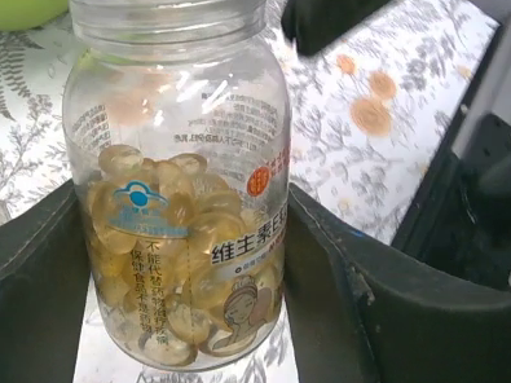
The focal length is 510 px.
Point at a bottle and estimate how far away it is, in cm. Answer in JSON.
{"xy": [177, 111], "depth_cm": 9.3}
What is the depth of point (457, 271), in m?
0.391
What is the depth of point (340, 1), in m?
0.089
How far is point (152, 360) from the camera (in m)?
0.119
